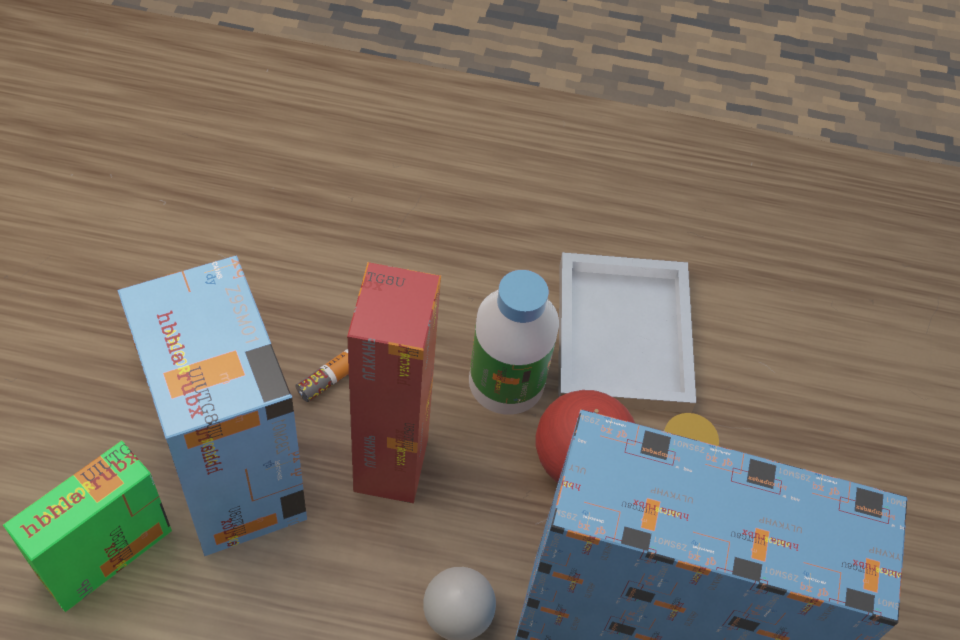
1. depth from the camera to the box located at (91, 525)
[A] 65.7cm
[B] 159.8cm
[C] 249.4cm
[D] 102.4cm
A
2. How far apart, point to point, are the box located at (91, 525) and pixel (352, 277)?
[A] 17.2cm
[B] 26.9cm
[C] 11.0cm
B
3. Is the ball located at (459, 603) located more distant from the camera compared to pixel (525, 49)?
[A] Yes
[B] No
B
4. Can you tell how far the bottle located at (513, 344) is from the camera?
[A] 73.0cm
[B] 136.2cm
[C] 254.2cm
A
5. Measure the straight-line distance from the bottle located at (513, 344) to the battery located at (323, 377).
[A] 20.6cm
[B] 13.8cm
B
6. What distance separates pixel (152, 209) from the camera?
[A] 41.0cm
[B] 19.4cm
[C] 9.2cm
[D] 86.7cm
D
